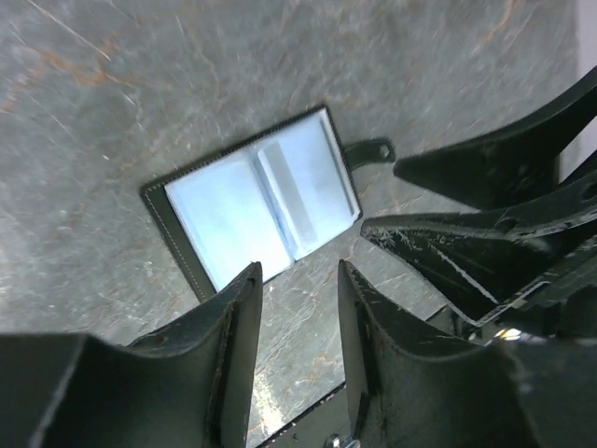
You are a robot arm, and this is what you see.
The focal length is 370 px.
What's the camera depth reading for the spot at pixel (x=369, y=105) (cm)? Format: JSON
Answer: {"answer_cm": 32}
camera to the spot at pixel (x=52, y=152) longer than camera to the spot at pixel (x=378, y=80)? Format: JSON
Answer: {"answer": false}
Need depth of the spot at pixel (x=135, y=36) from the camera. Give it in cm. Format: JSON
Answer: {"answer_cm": 22}
